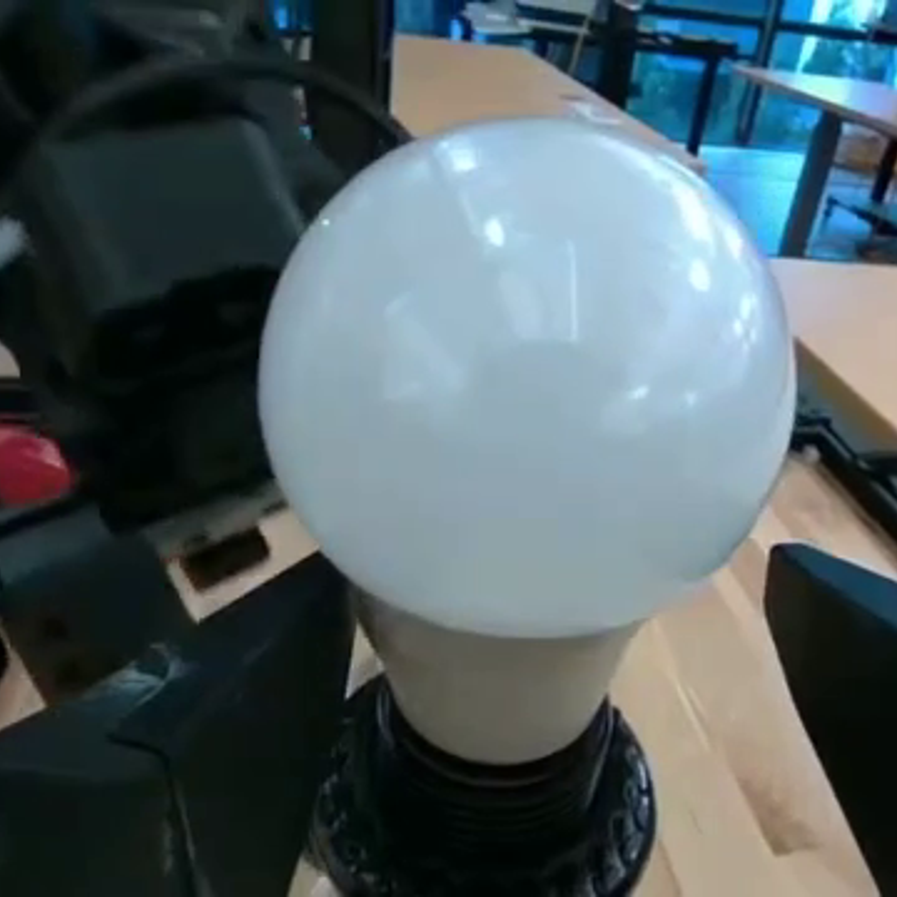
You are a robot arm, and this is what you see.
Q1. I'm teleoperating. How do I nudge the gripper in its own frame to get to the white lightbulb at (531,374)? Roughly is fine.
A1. left by 9 millimeters, then up by 35 millimeters, then back by 24 millimeters

